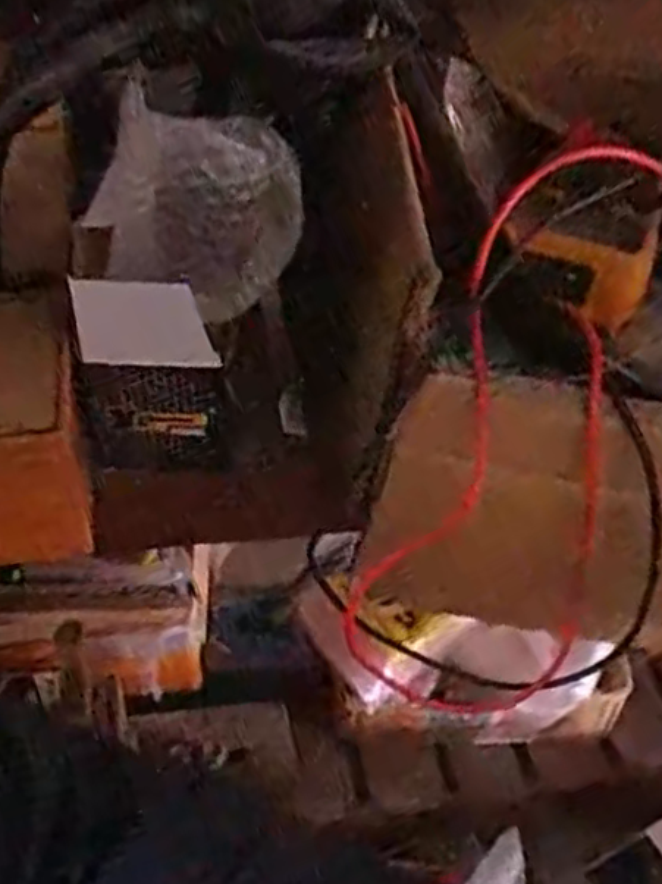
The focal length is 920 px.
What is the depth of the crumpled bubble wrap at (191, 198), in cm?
33.8
